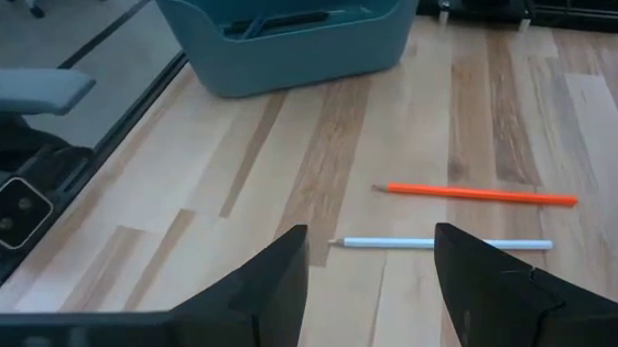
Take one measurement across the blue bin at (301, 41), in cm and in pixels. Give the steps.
Real size ≈ 23.6 cm
Opposite edges: (175, 35), (407, 35)
Size in pixels = 407 - 175 = 232 px
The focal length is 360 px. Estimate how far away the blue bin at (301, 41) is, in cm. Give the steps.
Distance = focal length · real size / size in pixels = 360 · 23.6 / 232 = 36.6 cm
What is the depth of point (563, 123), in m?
0.368
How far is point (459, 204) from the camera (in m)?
0.306
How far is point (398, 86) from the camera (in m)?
0.409
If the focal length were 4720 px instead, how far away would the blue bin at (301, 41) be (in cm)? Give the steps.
Distance = focal length · real size / size in pixels = 4720 · 23.6 / 232 = 480.1 cm
